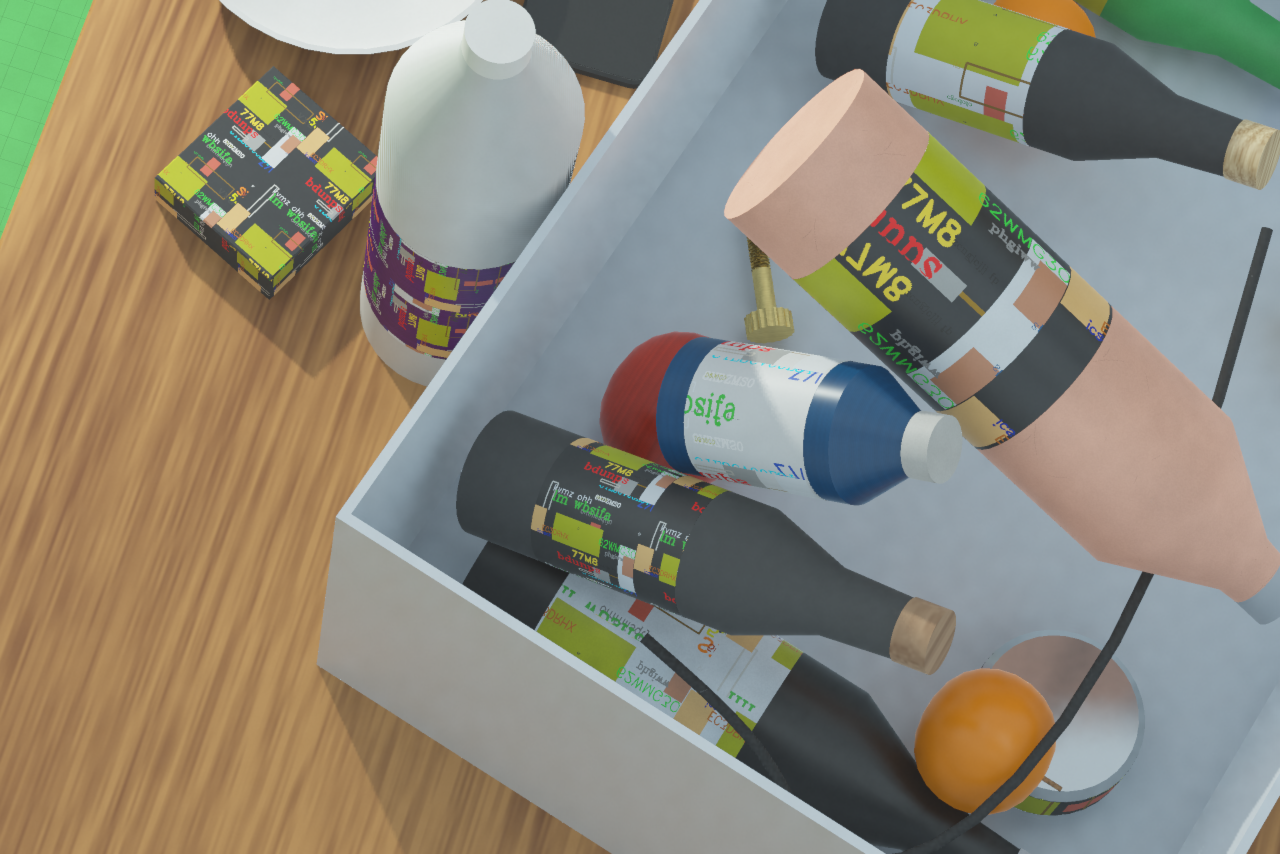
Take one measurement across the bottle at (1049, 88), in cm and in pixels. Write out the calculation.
Physical size ≈ 5.9 cm
Opposite edges: (1030, 146), (1069, 29)
Size in the image = sqrt((1069 - 1030)^2 + (146 - 29)^2) = 123 px
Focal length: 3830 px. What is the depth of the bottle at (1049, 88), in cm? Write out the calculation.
Depth = focal length * physical size / size in the image = 3830 * 5.9 / 123 = 183.7 cm
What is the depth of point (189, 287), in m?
1.88
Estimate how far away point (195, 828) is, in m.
1.79
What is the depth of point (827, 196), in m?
1.64
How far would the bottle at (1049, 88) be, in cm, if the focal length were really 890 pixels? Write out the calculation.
Depth = focal length * physical size / size in the image = 890 * 5.9 / 123 = 42.7 cm
